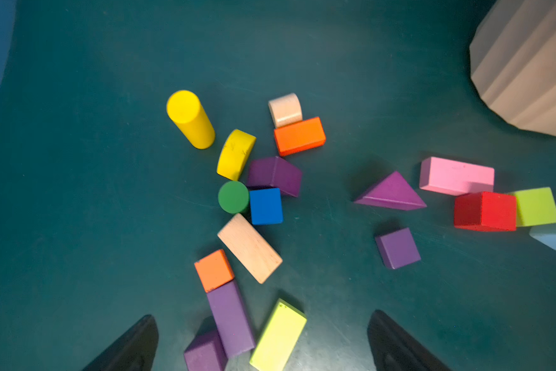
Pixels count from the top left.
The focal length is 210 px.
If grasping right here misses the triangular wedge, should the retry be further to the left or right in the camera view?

right

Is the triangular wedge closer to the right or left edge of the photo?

right

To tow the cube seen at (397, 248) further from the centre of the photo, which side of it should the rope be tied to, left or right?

right

